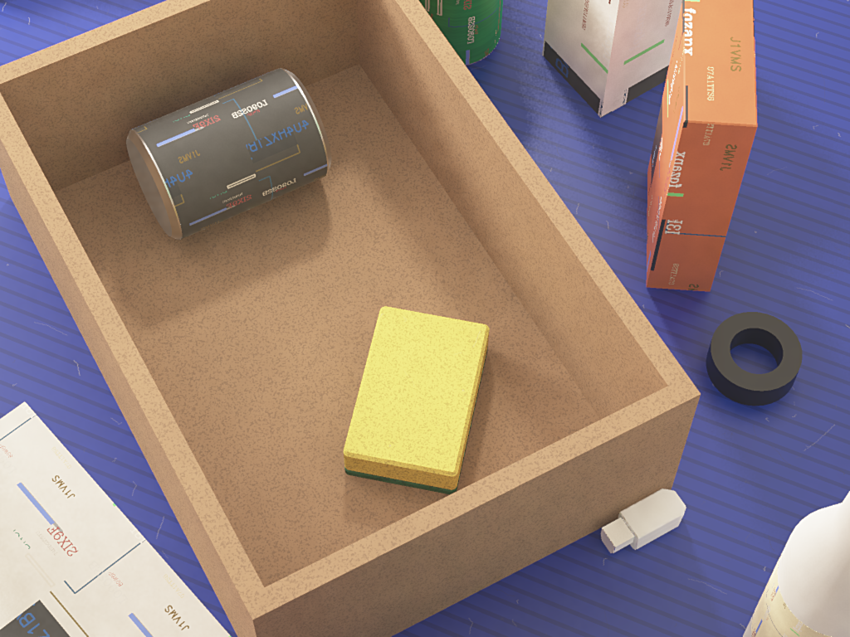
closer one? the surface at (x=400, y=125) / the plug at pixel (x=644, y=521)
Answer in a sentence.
Comparing the surface at (x=400, y=125) with the plug at pixel (x=644, y=521), the nearer to the camera is the plug at pixel (x=644, y=521).
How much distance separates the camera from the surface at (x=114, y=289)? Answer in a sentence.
In camera coordinates, the surface at (x=114, y=289) has a depth of 1058 mm.
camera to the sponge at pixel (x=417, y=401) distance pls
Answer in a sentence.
Seen from the camera, the sponge at pixel (x=417, y=401) lies at a depth of 988 mm.
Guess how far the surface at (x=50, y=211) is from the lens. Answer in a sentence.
In this image, the depth of the surface at (x=50, y=211) is roughly 946 mm.
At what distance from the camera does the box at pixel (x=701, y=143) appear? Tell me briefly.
The box at pixel (x=701, y=143) sits 934 mm from the camera.
